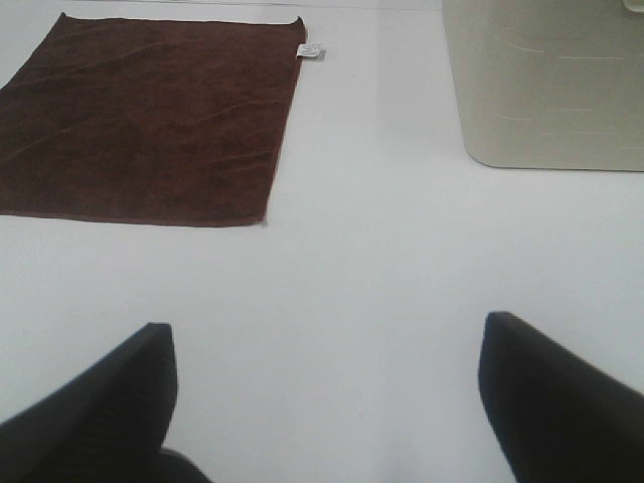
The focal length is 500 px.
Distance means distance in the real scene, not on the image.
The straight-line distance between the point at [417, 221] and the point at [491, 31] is 16.3 cm.
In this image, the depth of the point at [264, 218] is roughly 45.1 cm.
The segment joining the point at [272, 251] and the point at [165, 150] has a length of 16.3 cm.
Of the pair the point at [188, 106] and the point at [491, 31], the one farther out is the point at [188, 106].
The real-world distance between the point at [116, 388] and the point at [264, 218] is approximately 36.4 cm.
